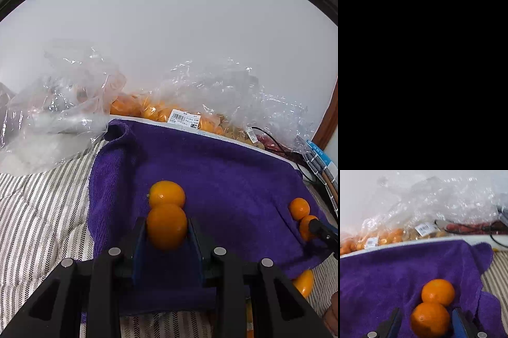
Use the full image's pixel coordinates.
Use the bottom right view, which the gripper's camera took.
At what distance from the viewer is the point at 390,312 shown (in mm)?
158

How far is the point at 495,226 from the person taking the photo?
0.259 m

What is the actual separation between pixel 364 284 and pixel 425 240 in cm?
15.2

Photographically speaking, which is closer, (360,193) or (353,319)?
(353,319)

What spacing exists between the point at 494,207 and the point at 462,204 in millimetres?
91

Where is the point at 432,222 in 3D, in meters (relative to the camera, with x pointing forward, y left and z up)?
(0.325, -0.021, 0.082)

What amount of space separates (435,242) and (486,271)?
0.107 m

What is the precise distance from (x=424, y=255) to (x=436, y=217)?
118 mm

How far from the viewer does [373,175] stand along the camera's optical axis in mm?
336

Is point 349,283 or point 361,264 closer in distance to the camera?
point 349,283

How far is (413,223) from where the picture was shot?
33.4cm

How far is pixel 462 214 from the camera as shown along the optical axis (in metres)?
0.285

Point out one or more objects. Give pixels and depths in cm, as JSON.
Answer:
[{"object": "towel", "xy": [383, 278], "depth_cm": 22.4}, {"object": "larger orange", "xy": [430, 320], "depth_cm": 10.4}]

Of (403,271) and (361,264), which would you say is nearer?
(403,271)

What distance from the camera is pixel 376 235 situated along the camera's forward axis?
1.156 ft

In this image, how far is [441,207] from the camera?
1.065 ft

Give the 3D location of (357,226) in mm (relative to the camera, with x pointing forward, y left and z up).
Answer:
(417, 241, 110)

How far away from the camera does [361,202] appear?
0.380m
